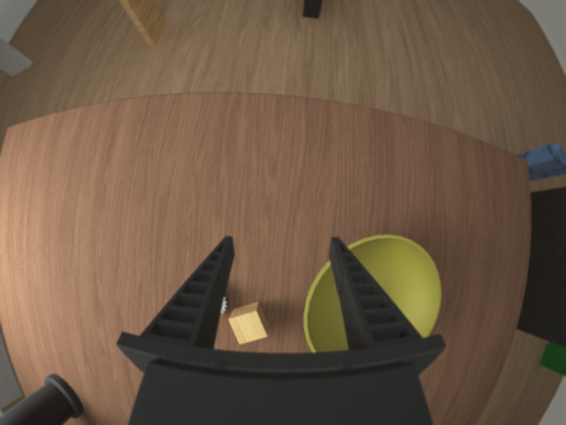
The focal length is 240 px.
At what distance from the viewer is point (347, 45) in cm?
109.1

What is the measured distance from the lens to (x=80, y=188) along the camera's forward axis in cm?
22.3

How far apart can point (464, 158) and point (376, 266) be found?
194 millimetres

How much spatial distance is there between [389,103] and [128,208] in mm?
1263

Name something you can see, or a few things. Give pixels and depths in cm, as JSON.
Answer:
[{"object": "cube", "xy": [248, 323], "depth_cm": 19.5}, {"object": "bowl", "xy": [395, 276], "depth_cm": 22.4}]

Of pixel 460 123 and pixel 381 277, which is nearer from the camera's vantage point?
pixel 381 277

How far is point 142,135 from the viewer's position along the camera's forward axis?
0.755 feet

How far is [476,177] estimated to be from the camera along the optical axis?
9.51 inches

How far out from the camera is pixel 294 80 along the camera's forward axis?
3.487ft

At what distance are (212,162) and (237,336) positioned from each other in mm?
171

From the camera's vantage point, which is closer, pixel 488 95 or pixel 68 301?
pixel 68 301

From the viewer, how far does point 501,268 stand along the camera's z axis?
0.236m

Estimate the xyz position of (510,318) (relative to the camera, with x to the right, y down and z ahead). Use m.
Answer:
(0.377, 0.175, 0.232)

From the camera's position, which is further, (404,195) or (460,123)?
(460,123)

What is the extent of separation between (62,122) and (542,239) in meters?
1.811

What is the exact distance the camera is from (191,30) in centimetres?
107.0

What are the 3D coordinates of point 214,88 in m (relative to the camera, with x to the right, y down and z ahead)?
(-0.346, -0.628, 1.047)

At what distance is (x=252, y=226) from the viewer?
8.99 inches
